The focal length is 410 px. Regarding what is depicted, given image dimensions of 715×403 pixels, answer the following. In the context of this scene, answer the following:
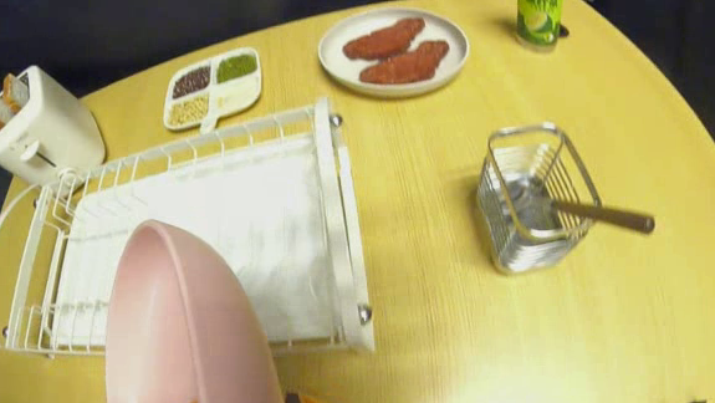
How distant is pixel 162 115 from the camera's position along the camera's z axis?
1.853 ft

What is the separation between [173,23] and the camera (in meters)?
0.636

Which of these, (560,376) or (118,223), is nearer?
(560,376)

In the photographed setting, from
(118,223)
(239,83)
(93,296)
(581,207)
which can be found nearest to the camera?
(581,207)

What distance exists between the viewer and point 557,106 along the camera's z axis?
45.2 cm

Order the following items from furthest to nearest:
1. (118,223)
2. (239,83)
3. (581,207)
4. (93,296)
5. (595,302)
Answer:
1. (239,83)
2. (118,223)
3. (93,296)
4. (595,302)
5. (581,207)

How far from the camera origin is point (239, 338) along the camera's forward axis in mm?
103

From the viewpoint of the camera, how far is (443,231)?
384mm

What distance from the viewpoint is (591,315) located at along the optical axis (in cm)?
31.4

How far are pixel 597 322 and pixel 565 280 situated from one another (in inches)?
2.20

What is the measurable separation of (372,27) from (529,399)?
0.572m

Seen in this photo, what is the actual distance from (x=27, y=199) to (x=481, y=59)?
2.516 feet

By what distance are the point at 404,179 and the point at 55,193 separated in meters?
0.473

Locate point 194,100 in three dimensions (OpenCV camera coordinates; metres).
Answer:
(-0.228, -0.176, 0.545)

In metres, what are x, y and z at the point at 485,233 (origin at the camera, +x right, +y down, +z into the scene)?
(0.123, 0.031, 0.376)

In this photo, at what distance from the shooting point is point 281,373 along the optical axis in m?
0.329

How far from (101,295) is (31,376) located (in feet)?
0.558

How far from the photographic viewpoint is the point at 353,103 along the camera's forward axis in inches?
19.70

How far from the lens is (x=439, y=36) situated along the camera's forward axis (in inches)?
21.15

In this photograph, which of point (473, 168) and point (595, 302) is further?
point (473, 168)

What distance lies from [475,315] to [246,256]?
9.01 inches

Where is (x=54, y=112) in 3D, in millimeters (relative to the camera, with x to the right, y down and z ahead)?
(-396, -154, 428)

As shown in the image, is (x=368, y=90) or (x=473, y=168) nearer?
(x=473, y=168)
